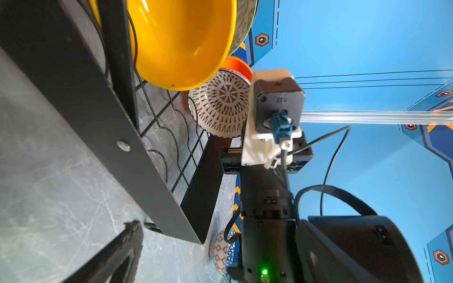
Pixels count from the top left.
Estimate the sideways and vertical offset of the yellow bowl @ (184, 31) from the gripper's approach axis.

left by 3.0 centimeters; up by 10.5 centimeters

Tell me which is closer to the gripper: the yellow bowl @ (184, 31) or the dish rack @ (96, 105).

the dish rack

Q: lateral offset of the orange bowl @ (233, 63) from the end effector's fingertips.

right by 2.5 centimeters

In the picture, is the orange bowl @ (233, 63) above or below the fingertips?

above

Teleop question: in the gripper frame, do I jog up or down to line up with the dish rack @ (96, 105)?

up

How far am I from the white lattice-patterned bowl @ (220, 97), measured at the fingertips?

22.5 centimeters

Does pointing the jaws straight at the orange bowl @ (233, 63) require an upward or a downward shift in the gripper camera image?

up

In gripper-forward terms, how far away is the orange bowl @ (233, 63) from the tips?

23.4 centimeters

